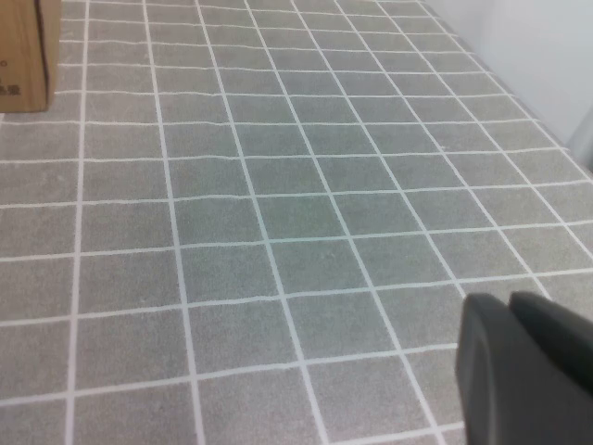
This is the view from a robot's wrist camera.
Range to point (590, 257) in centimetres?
36.5
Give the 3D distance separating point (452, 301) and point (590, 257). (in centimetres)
11.1
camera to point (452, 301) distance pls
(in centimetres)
32.4
